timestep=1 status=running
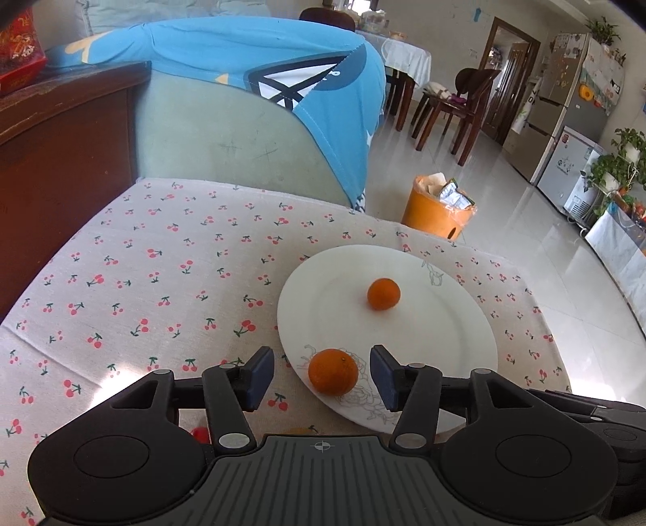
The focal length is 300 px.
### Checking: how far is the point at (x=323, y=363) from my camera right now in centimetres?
approx. 18.7 centimetres

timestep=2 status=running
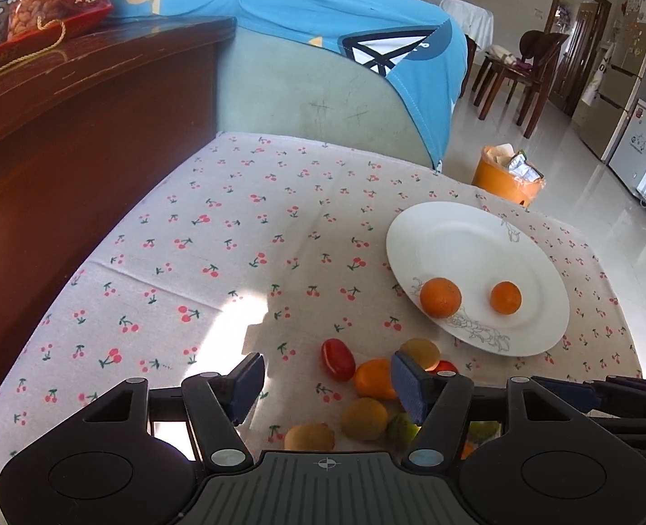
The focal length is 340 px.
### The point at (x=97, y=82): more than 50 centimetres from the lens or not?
no

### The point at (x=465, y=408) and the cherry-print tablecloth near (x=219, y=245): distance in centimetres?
approx. 25.6 centimetres

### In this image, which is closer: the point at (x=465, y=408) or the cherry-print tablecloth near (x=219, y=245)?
the point at (x=465, y=408)

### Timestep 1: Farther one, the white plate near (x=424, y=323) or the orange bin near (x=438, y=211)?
the orange bin

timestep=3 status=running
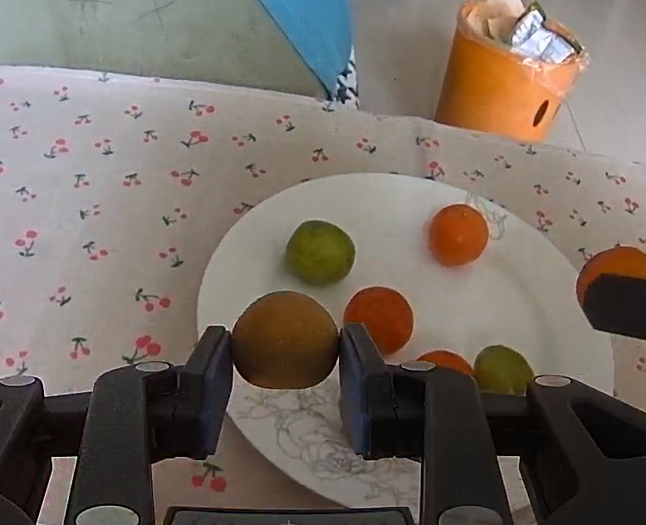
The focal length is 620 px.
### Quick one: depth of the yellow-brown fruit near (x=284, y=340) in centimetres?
approx. 14.4 centimetres

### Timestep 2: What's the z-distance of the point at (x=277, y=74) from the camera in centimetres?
approx. 39.8 centimetres

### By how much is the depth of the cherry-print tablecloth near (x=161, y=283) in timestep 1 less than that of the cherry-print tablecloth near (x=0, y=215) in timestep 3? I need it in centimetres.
6.0 centimetres

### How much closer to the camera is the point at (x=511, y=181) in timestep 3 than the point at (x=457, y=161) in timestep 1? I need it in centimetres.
165.6 centimetres

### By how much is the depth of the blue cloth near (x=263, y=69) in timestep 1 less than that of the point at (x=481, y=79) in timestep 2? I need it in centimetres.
218.9 centimetres

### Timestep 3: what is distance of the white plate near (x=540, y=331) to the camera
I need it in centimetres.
approx. 30.9 centimetres

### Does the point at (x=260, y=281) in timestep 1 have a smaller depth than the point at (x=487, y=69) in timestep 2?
yes

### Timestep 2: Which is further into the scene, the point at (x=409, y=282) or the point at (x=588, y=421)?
the point at (x=409, y=282)

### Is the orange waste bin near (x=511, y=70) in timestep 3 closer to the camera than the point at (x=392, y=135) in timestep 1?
yes

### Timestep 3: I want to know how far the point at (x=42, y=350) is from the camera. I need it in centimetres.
approx. 25.7 centimetres

